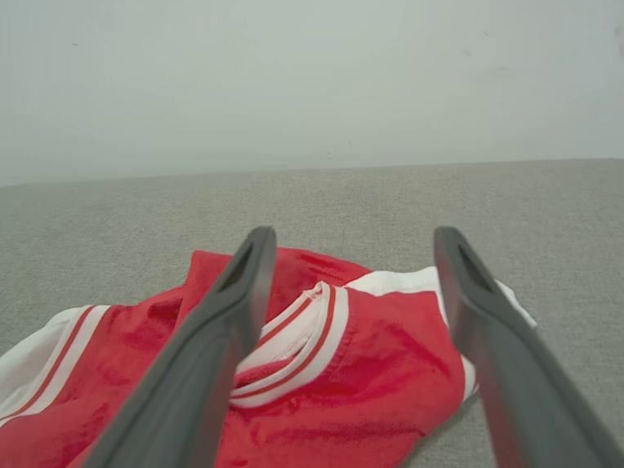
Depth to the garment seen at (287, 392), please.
21.3 centimeters from the camera.
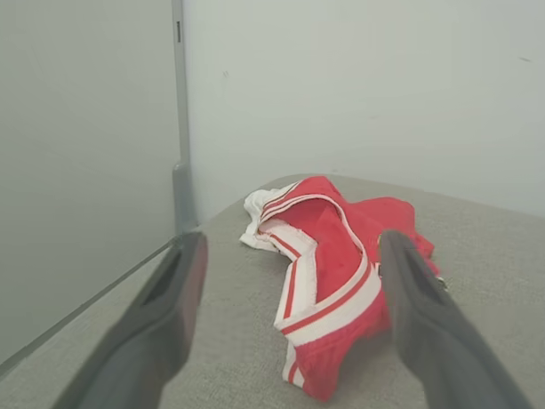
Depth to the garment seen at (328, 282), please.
26.3 centimeters from the camera.
